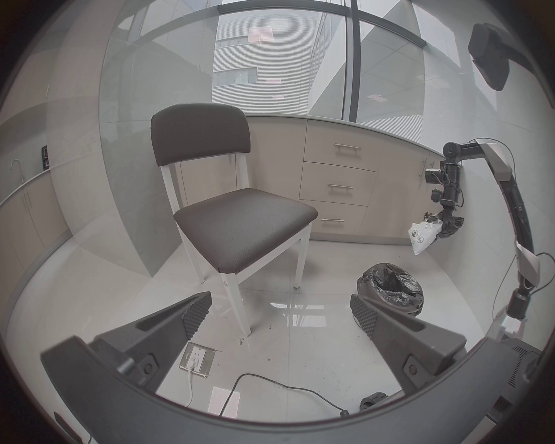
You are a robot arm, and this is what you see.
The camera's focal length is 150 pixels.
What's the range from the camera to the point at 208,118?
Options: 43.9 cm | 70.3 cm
43.9 cm
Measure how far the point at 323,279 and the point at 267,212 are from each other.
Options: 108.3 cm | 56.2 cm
56.2 cm
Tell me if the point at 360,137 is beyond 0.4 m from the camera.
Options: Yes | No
Yes
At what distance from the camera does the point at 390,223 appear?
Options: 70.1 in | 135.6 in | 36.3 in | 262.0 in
36.3 in
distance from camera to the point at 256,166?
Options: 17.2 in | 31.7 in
31.7 in
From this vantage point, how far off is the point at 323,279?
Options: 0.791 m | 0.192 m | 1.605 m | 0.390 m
0.791 m
